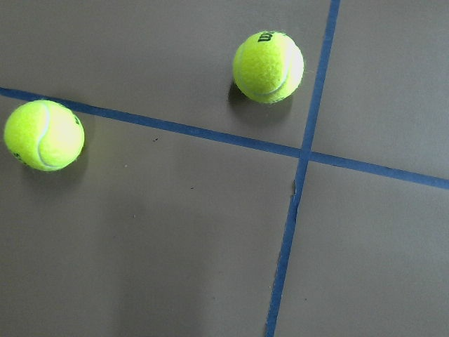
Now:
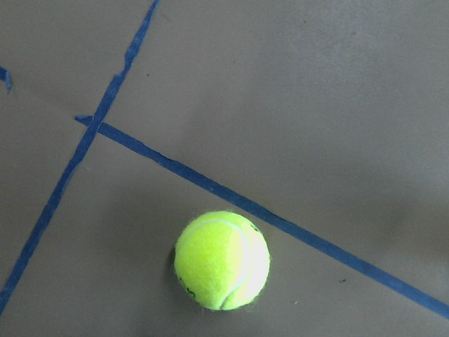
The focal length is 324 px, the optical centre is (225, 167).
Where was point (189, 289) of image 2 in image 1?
[14, 153]
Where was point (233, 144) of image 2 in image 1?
[51, 65]
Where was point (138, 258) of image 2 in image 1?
[0, 168]
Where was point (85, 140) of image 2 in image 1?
out of view
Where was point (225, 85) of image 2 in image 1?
[36, 25]
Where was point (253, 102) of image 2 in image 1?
[59, 31]
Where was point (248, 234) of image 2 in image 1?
[50, 104]
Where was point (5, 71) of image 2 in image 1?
out of view
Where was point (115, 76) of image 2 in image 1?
out of view
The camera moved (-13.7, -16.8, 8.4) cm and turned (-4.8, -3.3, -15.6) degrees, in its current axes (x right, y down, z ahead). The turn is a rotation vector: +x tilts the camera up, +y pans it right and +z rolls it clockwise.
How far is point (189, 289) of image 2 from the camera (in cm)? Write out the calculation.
In image 1: (14, 153)
Lens distortion: small
Without the rotation = (14, 153) rotated by (4.8, 3.3, 15.6) degrees = (51, 74)
Disparity in y = 74 - 289 = -215 px
Pixels from centre = 74 - 167 = -93 px
Depth = (focal length * move down - pixels from centre * move ahead) / disparity = (324 * (-16.8) - (-93) * 8.4) / (-215) = (-5443.2 - (-781.2)) / (-215) = -4662 / (-215) = 21.7 cm
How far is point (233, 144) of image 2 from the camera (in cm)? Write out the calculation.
In image 1: (51, 65)
Lens distortion: small
Without the rotation = (51, 65) rotated by (4.8, 3.3, 15.6) degrees = (106, -4)
Disparity in y = -4 - 144 = -148 px
Pixels from centre = -4 - 167 = -171 px
Depth = (focal length * move down - pixels from centre * move ahead) / disparity = (324 * (-16.8) - (-171) * 8.4) / (-148) = (-5443.2 - (-1436.4)) / (-148) = -4006.8 / (-148) = 27.1 cm
